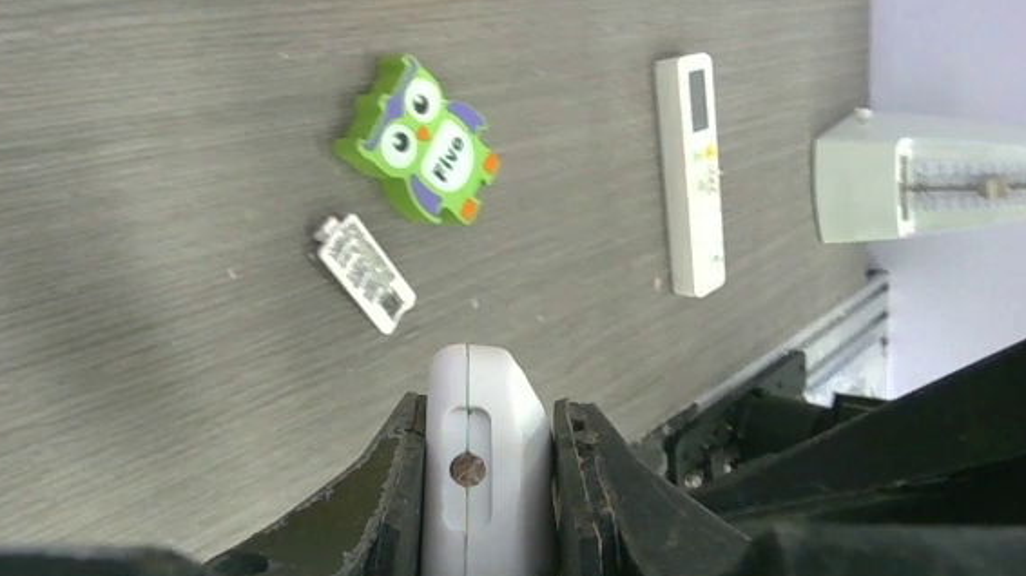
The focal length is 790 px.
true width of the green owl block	3 inches
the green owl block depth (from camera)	13 inches
